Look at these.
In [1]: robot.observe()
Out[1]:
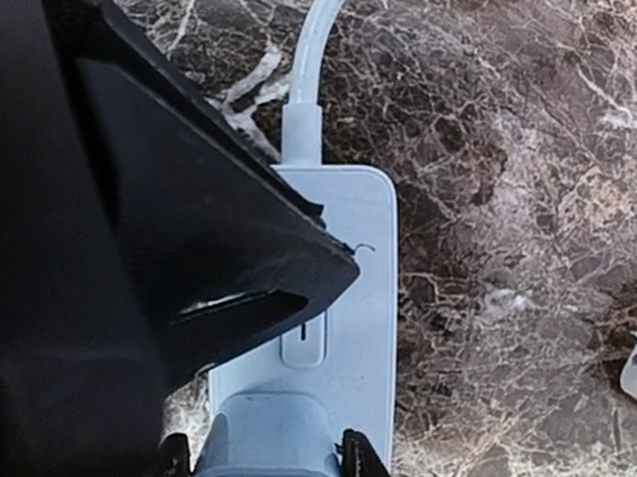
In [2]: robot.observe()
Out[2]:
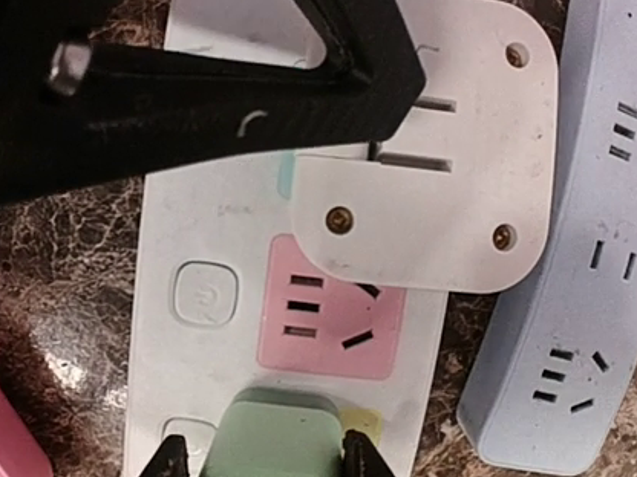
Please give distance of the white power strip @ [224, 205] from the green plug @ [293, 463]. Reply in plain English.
Just about 62 mm.
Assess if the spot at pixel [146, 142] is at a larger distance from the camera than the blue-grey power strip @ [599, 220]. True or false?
False.
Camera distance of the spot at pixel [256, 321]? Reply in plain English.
Roughly 125 mm from the viewpoint.
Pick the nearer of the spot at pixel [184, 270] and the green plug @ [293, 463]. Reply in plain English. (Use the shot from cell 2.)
The green plug @ [293, 463] sits closer.
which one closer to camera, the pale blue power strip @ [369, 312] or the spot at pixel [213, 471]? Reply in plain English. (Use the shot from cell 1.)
The spot at pixel [213, 471] is in front.
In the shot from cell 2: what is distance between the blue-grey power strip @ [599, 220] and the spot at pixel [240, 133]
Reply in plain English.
Roughly 106 mm.
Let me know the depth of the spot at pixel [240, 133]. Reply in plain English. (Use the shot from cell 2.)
Roughly 72 mm from the viewpoint.
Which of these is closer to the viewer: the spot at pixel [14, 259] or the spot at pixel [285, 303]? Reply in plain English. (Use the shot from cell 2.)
Looks like the spot at pixel [285, 303].
